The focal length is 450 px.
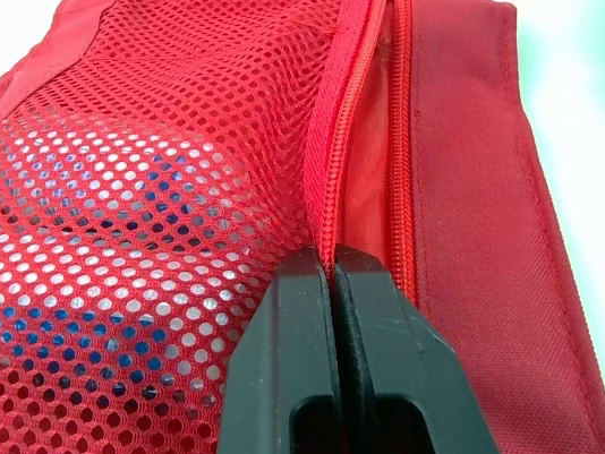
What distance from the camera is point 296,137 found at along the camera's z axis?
0.12 meters

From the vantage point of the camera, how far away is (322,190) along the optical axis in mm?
101

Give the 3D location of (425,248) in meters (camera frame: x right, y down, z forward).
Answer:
(0.029, 0.005, 0.105)

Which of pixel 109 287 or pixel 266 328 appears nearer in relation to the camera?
pixel 266 328

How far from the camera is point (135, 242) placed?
9.8 centimetres

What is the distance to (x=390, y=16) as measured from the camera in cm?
13.6

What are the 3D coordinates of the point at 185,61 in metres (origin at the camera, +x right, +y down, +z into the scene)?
(-0.037, -0.052, 0.137)

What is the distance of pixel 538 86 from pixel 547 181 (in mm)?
36

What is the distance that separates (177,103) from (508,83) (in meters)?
0.10

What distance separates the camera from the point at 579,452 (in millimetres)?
85

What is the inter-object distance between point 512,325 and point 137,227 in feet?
0.28

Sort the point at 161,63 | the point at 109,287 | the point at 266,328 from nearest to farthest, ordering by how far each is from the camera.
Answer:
the point at 266,328 → the point at 109,287 → the point at 161,63

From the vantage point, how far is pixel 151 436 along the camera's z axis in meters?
0.08

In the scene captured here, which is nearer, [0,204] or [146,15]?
[0,204]

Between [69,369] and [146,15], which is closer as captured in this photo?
[69,369]

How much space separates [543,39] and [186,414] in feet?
0.51

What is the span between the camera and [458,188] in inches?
4.50

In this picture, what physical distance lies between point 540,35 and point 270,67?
95mm

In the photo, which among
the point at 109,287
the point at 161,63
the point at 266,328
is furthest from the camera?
the point at 161,63

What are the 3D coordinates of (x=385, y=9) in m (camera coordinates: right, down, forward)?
(0.026, -0.068, 0.138)

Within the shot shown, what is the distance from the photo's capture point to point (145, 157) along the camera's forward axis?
108 mm

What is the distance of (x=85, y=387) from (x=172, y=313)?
0.02 metres

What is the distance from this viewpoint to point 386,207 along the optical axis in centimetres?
11.0
